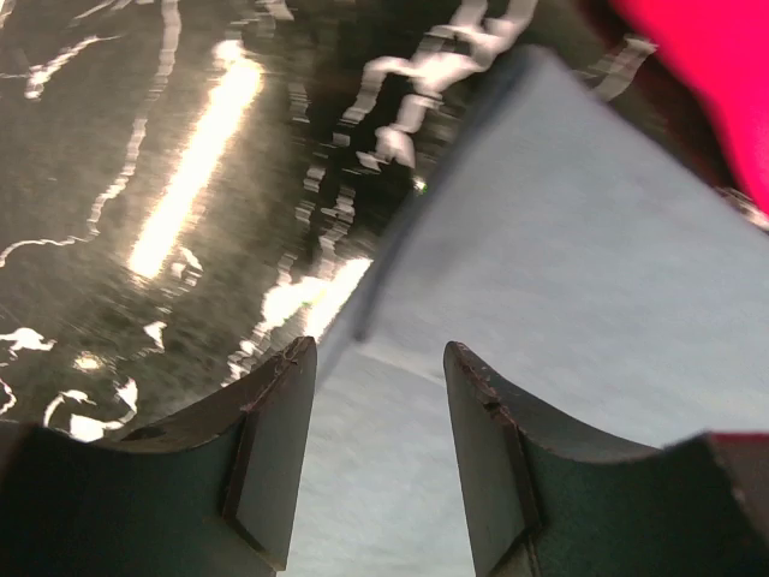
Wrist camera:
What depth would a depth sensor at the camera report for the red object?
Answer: 13.3 centimeters.
